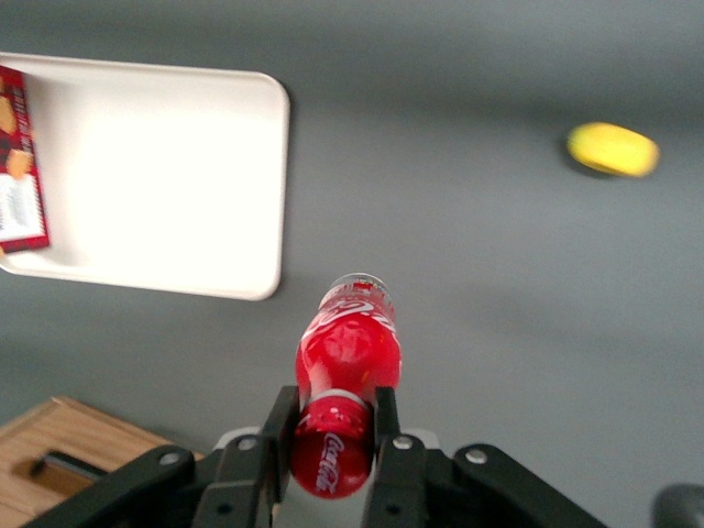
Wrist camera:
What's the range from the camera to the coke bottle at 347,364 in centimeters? 16.7
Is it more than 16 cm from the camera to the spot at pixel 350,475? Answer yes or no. No
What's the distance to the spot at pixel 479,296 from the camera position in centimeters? 52.2
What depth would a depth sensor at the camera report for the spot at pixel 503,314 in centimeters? 52.4
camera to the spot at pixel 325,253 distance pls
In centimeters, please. 52.2
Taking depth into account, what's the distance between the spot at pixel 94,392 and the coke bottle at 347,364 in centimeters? 56.2
